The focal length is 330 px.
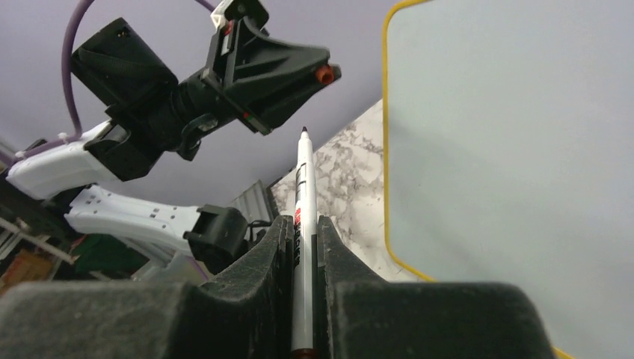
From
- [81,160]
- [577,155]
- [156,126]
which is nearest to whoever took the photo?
[577,155]

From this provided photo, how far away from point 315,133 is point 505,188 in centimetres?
56.4

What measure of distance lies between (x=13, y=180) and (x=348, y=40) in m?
0.62

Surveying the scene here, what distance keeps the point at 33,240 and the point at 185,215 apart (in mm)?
1929

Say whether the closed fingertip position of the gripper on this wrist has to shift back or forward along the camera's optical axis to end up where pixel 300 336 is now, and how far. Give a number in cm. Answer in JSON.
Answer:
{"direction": "back", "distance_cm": 5.5}

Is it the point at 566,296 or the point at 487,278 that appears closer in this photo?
the point at 566,296

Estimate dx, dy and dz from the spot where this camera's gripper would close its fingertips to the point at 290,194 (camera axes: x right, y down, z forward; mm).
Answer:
(-54, 8, 529)

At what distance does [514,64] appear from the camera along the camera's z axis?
22.4 cm

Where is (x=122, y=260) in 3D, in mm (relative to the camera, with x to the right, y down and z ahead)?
(-1192, 480, 1954)

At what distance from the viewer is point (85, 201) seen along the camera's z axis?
485 mm

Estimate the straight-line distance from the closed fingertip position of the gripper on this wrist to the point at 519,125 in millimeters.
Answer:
179

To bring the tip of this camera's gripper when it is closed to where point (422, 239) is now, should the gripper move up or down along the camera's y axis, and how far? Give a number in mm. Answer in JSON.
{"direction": "down", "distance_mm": 39}

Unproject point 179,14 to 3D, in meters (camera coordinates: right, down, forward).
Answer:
(-0.257, -0.307, 0.589)

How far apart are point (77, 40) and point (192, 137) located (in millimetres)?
429

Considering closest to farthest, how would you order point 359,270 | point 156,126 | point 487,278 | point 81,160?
1. point 359,270
2. point 487,278
3. point 156,126
4. point 81,160

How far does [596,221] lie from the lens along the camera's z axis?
20.7 cm

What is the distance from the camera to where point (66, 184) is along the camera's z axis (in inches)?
16.50

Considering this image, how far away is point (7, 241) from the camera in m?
1.71

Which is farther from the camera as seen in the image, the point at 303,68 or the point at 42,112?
the point at 42,112

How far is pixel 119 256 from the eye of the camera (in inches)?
75.94

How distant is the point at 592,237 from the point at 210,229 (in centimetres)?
42.9

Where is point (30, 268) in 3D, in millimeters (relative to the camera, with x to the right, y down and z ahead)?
(-1555, 465, 1725)

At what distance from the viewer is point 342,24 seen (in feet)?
2.23

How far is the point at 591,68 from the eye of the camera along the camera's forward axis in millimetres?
191

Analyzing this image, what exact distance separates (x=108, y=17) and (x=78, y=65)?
38.4 centimetres

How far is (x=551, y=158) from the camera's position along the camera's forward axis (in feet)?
0.72

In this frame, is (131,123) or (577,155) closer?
(577,155)
